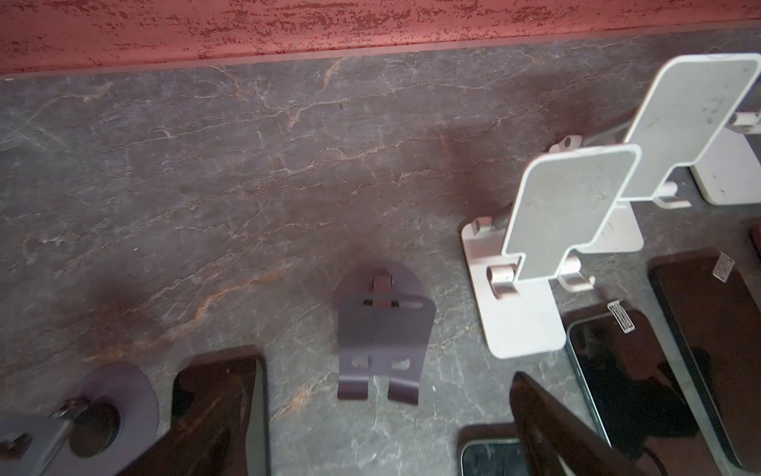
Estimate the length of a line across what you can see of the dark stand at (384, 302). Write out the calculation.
Physical size: about 9.2 cm
Opposite edges: (379, 376), (388, 261)
Size in pixels = sqrt((388 - 379)^2 + (376 - 261)^2) = 115 px
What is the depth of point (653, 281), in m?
0.24
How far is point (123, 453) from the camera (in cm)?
20.4
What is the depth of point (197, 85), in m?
0.32
